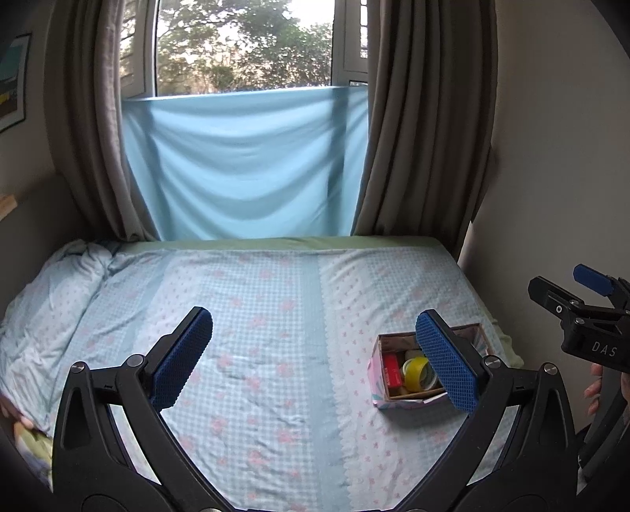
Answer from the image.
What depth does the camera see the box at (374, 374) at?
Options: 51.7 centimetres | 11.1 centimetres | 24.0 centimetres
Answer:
51.7 centimetres
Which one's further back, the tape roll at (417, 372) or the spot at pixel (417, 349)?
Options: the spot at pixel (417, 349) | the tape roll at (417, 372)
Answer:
the spot at pixel (417, 349)
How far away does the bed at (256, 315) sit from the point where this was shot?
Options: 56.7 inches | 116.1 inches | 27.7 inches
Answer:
27.7 inches
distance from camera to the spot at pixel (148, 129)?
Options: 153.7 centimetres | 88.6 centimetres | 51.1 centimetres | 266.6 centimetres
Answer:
88.6 centimetres
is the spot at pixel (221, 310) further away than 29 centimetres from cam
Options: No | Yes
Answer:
Yes
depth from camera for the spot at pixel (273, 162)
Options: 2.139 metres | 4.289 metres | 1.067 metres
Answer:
1.067 metres
